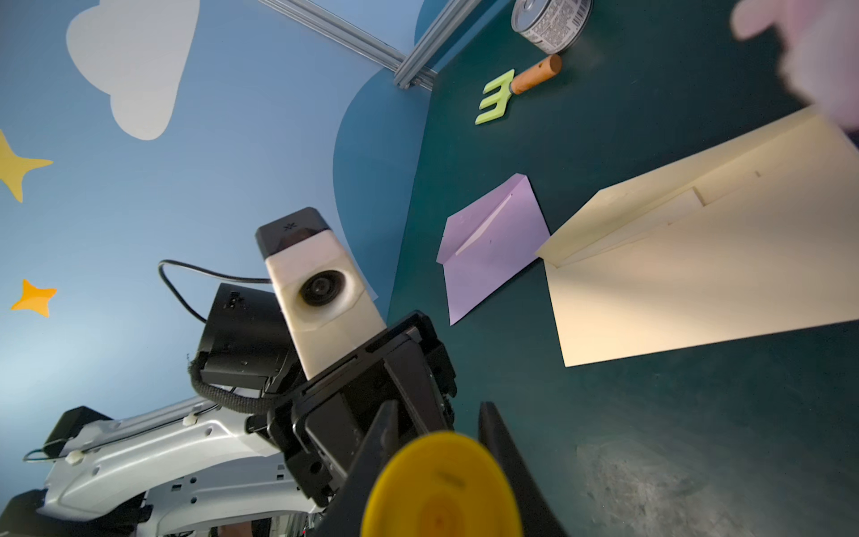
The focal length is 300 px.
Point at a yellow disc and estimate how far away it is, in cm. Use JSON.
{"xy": [466, 496], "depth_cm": 7.0}
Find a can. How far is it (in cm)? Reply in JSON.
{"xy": [547, 21], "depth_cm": 35.7}
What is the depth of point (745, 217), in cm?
20.4
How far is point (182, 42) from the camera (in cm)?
57.0
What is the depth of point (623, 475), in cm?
23.9
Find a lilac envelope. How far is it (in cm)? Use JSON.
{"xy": [493, 237], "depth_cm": 43.1}
